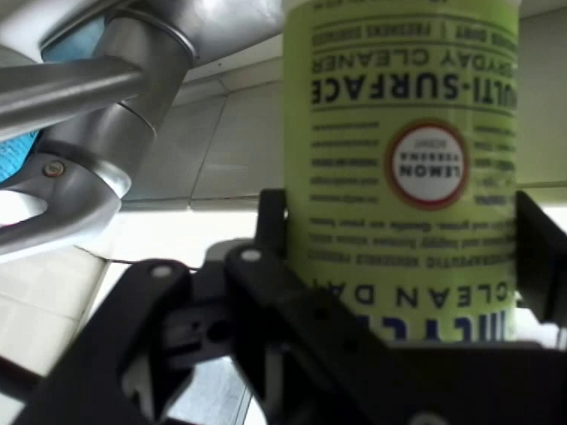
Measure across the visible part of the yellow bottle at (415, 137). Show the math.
True size ≈ 6.0 cm
Opposite edges: (284, 137), (516, 137)
Apparent size = 516 − 284 = 232 px
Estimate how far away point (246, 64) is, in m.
0.322
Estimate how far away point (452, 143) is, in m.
0.128
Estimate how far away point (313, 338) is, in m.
0.088
